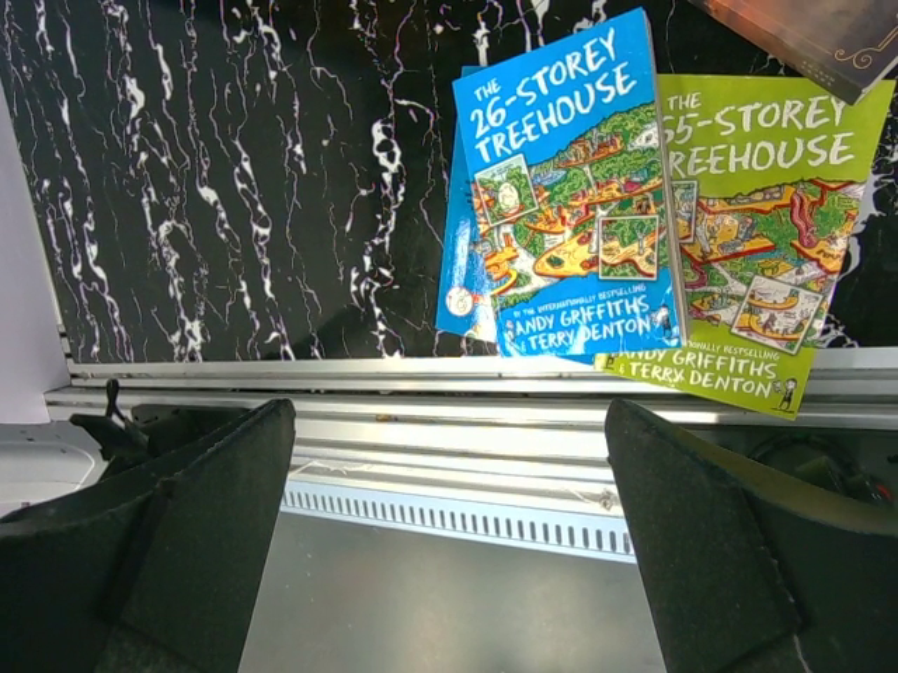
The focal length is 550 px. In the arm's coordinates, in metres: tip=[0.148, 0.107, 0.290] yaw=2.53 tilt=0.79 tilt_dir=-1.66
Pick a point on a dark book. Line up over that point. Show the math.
Dark book: at (839, 42)
Where the gripper would land: (614, 305)
Gap right in the picture ≈ 0.105 m
Gap up in the picture ≈ 0.142 m
Picture right, in the arm's axes = (cos(yaw), sin(yaw)) = (cos(2.53), sin(2.53)) = (-0.819, 0.574)
Picture up, in the arm's axes = (-sin(yaw), cos(yaw)) = (-0.574, -0.819)
Move = gap right × picture right + gap up × picture up = 0.105 × (-0.819, 0.574) + 0.142 × (-0.574, -0.819) = (-0.168, -0.056) m
Goal = tip + move = (0.148, 0.107) + (-0.168, -0.056) = (-0.020, 0.051) m
Distance to move = √((-0.168)² + (-0.056)²) = 0.177 m
Lined up before the move (within 0.02 m)? 0.177 ≥ 0.02, so no
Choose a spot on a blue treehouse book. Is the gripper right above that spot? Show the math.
Blue treehouse book: at (559, 185)
Where the gripper would land: (614, 305)
Gap right in the picture ≈ -0.039 m
Gap up in the picture ≈ 0.075 m
Picture right, in the arm's axes = (cos(yaw), sin(yaw)) = (cos(2.53), sin(2.53)) = (-0.819, 0.574)
Picture up, in the arm's axes = (-sin(yaw), cos(yaw)) = (-0.574, -0.819)
Move = gap right × picture right + gap up × picture up = -0.039 × (-0.819, 0.574) + 0.075 × (-0.574, -0.819) = (-0.011, -0.084) m
Goal = tip + move = (0.148, 0.107) + (-0.011, -0.084) = (0.137, 0.023) m
Distance to move = √((-0.011)² + (-0.084)²) = 0.085 m
Lined up (within 0.02 m)? 0.085 ≥ 0.02, so no
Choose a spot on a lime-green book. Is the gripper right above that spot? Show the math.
Lime-green book: at (768, 154)
Where the gripper would land: (614, 305)
Gap right in the picture ≈ 0.079 m
Gap up in the picture ≈ 0.090 m
Picture right, in the arm's axes = (cos(yaw), sin(yaw)) = (cos(2.53), sin(2.53)) = (-0.819, 0.574)
Picture up, in the arm's axes = (-sin(yaw), cos(yaw)) = (-0.574, -0.819)
Move = gap right × picture right + gap up × picture up = 0.079 × (-0.819, 0.574) + 0.090 × (-0.574, -0.819) = (-0.116, -0.028) m
Goal = tip + move = (0.148, 0.107) + (-0.116, -0.028) = (0.032, 0.079) m
Distance to move = √((-0.116)² + (-0.028)²) = 0.119 m
Lined up (within 0.02 m)? 0.119 ≥ 0.02, so no
